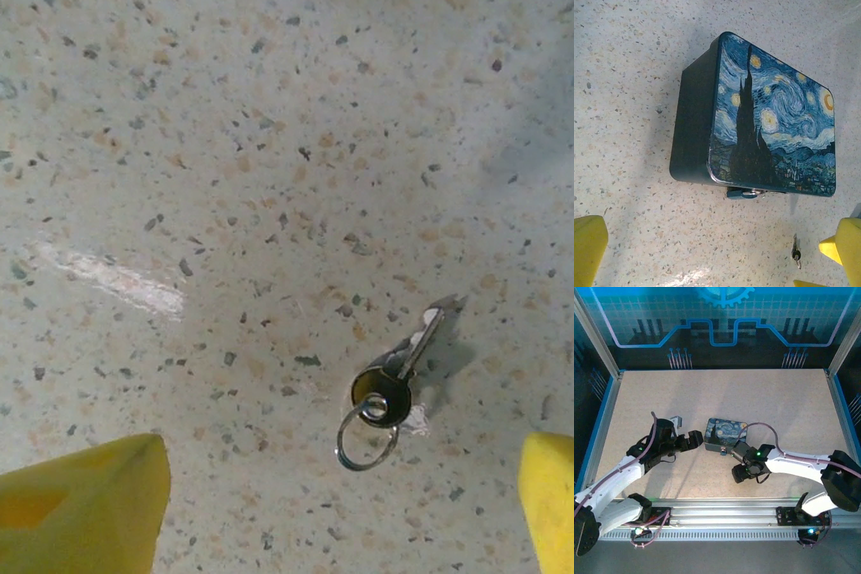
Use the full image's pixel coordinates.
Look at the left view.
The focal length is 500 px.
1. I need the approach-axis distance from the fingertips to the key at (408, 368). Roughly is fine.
about 2 centimeters
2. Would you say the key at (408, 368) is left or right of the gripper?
right
